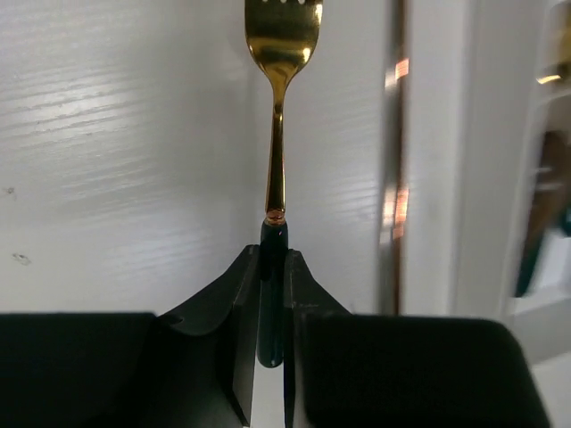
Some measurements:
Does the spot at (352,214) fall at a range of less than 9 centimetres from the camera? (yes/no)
No

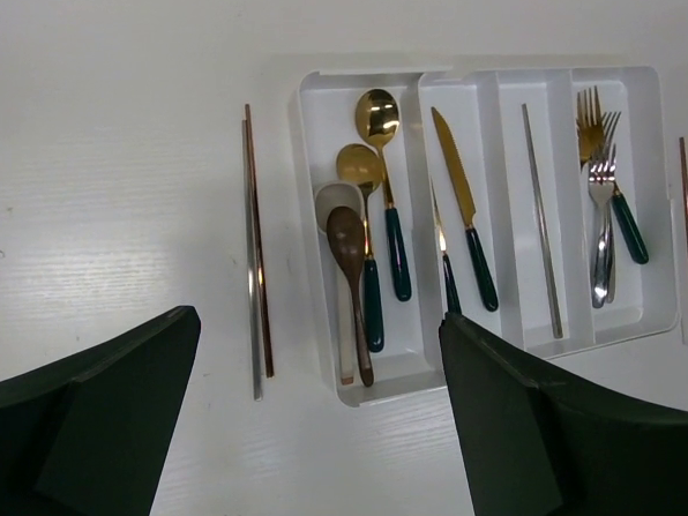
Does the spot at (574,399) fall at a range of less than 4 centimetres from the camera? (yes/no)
No

